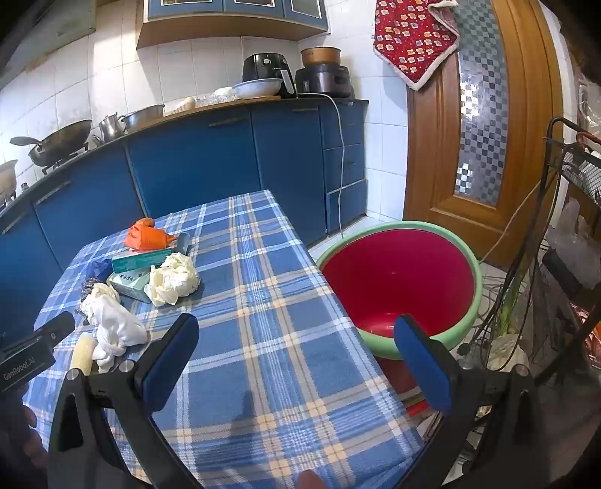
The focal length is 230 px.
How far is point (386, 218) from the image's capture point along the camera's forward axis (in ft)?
4.749

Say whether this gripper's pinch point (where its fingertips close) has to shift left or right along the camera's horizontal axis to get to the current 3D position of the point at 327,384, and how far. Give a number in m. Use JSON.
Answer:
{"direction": "right", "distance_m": 0.022}

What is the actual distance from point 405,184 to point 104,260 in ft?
4.653

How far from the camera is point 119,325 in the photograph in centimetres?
16.7

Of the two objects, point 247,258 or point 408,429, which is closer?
point 408,429

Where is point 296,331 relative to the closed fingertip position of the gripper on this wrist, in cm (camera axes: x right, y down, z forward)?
(-0.2, 3.9, 7.1)

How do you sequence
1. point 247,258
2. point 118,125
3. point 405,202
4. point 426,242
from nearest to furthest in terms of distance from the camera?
point 247,258
point 426,242
point 118,125
point 405,202

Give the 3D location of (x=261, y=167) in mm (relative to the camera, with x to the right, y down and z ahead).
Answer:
(-146, -327, 888)

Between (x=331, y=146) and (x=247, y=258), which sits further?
(x=331, y=146)

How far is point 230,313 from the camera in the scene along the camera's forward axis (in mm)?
225

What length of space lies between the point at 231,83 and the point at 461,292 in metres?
1.444

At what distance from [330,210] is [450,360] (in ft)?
4.097

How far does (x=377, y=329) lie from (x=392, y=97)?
47.38 inches

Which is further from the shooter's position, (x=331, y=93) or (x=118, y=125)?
(x=331, y=93)

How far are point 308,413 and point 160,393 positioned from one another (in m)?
0.115

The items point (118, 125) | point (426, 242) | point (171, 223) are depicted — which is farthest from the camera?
point (118, 125)

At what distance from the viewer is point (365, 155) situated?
1.332 metres

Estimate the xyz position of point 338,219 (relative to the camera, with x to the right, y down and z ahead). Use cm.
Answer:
(24.0, -17.4, 135.3)

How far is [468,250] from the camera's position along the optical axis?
0.269 metres

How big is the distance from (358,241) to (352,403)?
0.289m

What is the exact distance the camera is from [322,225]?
128.7cm

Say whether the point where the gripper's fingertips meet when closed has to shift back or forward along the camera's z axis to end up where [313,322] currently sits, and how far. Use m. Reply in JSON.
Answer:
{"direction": "forward", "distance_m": 0.078}

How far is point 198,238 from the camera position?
1.227 ft

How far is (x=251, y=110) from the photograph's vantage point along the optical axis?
0.748 m

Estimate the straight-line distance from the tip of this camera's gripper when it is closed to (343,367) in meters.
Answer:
0.076

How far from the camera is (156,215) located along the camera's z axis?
66.7 cm

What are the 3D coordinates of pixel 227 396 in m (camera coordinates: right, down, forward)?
(-0.057, 0.118, 0.150)
